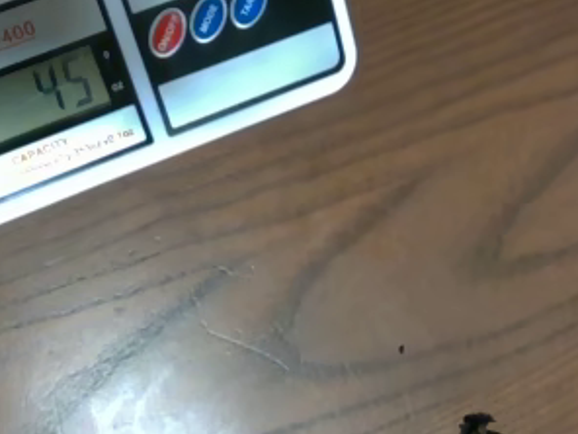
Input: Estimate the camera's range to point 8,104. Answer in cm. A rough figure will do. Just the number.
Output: 19
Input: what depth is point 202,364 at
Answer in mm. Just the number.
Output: 238
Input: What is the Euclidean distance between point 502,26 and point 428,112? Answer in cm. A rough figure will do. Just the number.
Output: 5
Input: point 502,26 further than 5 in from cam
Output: yes
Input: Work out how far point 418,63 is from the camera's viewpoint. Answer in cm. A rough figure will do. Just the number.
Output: 26
